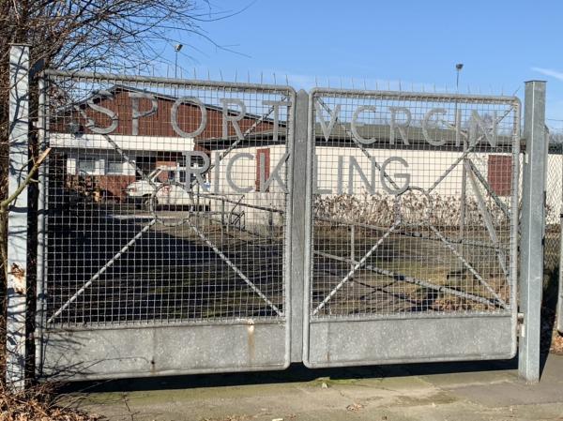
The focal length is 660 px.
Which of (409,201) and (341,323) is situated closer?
(341,323)

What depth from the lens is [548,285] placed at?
10.6m

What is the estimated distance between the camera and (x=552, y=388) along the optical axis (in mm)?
6211

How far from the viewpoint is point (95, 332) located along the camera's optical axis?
5.21 metres

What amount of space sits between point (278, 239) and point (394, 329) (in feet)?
8.15

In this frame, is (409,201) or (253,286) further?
(409,201)

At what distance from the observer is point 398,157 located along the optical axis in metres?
5.84

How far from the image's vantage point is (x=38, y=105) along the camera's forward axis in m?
5.12

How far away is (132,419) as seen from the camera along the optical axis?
5109 millimetres

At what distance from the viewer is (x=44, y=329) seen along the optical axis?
510 centimetres

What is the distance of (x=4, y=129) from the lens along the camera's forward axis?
514 centimetres

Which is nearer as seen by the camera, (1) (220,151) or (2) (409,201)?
(1) (220,151)

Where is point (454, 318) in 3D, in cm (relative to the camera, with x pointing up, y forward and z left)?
(-96, 594, -155)

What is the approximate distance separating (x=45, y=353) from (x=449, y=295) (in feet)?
19.2

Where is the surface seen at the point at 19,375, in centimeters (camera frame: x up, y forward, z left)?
(-125, 502, 198)

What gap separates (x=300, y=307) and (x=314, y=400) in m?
0.84

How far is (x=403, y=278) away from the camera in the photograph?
848cm

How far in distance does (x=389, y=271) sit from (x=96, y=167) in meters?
5.61

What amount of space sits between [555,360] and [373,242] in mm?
6802

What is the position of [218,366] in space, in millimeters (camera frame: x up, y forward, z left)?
(-1284, 5480, 522)

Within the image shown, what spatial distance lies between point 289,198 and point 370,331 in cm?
136
